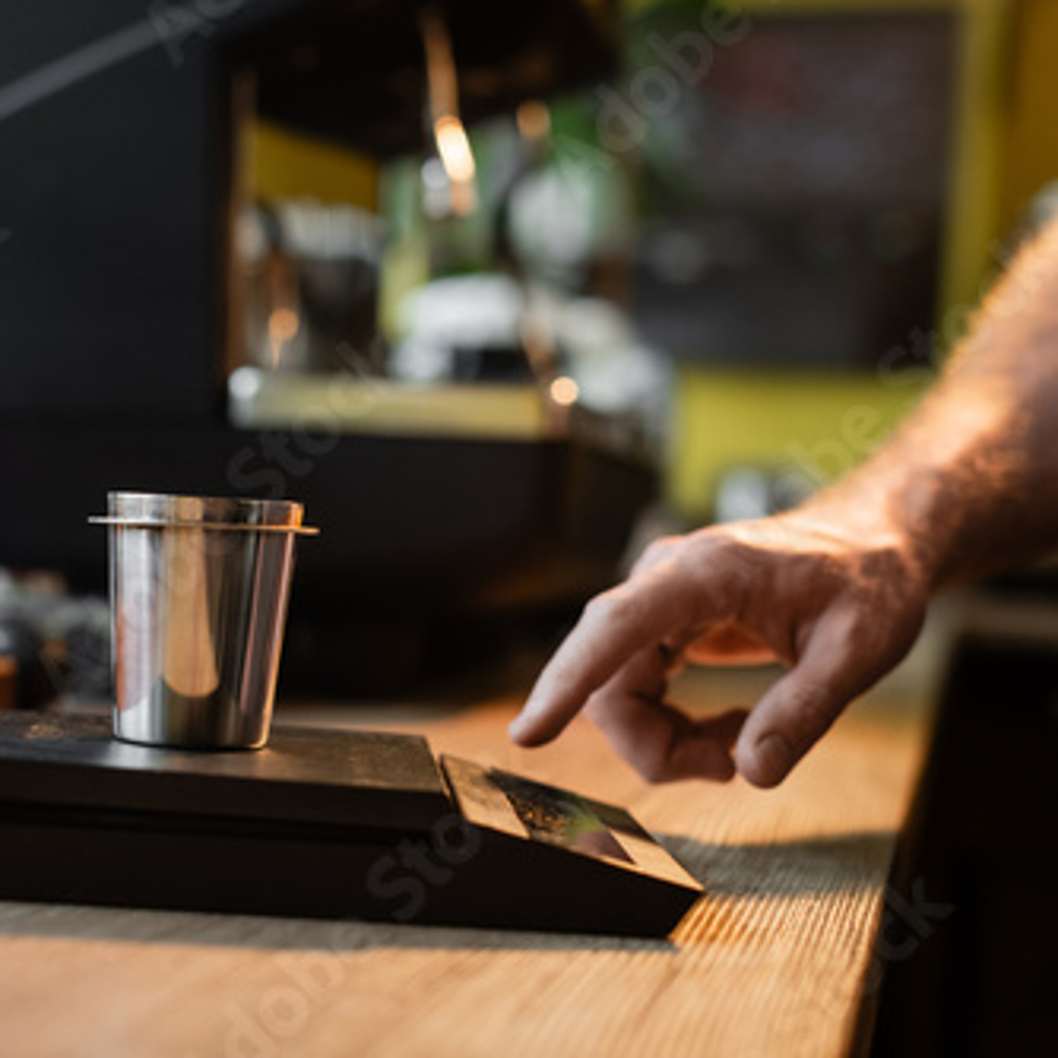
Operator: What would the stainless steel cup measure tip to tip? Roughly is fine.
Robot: In the real world, the longest dimension of the stainless steel cup is about 7 centimeters.
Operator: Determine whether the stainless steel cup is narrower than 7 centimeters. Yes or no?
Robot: Yes
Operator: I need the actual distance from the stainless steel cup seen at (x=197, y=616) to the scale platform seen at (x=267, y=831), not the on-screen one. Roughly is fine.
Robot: The actual distance between the stainless steel cup seen at (x=197, y=616) and the scale platform seen at (x=267, y=831) is close to 7 centimeters.
